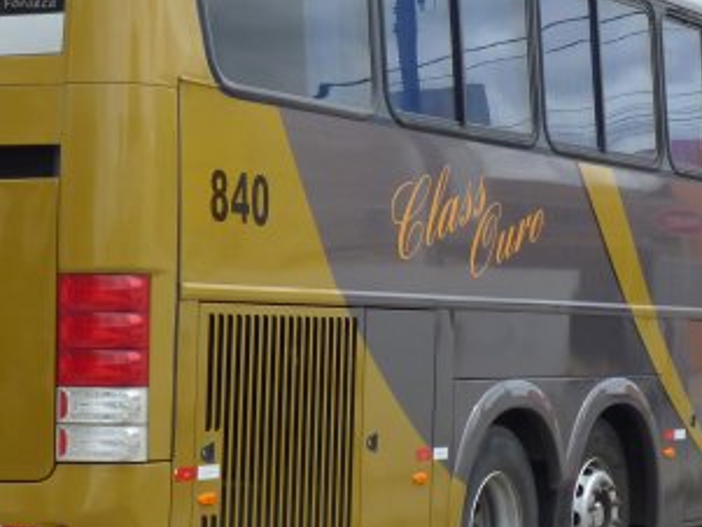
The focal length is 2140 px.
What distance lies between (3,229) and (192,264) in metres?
0.72

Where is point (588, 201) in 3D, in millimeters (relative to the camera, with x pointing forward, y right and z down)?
(11200, 1247, -324)

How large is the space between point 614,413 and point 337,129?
3351mm

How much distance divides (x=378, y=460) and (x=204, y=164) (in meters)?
1.68

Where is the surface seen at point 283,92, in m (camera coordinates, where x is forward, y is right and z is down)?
(8.67, -0.28, -0.70)

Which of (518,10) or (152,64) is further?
(518,10)

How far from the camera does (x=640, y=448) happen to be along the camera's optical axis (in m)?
11.9

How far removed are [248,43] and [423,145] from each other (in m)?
1.41

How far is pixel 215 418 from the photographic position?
820cm

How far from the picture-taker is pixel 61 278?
25.9ft

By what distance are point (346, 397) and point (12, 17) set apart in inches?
84.1

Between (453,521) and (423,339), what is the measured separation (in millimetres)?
848

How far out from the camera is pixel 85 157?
25.9 ft

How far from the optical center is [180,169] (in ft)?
26.3

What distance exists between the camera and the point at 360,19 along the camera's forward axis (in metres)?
9.29

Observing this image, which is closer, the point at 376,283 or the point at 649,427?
the point at 376,283

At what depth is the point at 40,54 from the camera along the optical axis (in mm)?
8013

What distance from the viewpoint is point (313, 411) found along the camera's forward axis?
8.75 m

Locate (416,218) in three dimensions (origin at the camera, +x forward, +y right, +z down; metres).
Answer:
(9.53, 0.29, -0.20)

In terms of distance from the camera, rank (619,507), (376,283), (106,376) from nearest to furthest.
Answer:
(106,376), (376,283), (619,507)

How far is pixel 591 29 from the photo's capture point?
11.4m

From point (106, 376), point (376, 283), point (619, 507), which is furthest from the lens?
point (619, 507)

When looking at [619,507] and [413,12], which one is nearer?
[413,12]
